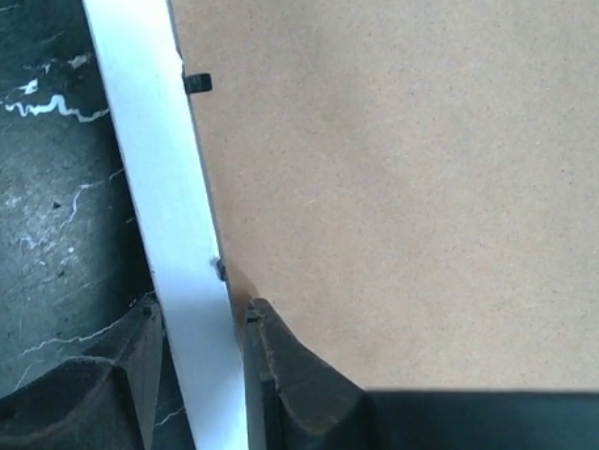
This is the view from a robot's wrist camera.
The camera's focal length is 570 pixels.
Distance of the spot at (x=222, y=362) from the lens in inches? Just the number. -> 6.9
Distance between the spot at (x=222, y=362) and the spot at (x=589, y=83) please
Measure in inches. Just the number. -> 5.5
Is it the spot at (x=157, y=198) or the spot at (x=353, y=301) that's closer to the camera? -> spot at (x=157, y=198)
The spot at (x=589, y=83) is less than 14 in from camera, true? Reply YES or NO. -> YES
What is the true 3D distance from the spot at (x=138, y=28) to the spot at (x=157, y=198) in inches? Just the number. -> 1.7
